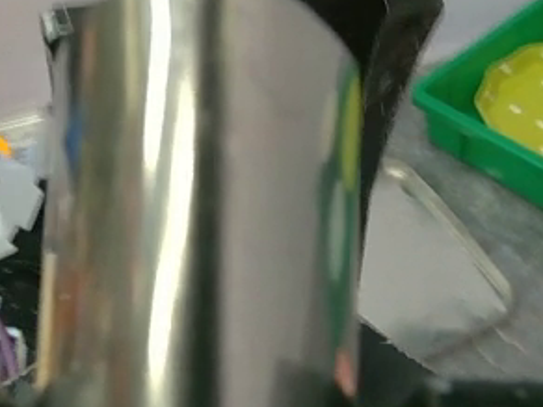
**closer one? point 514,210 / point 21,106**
point 514,210

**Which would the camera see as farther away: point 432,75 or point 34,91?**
point 34,91

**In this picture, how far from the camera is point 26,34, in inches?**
29.2

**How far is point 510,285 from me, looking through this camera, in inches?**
22.7

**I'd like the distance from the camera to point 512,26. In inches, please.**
27.5

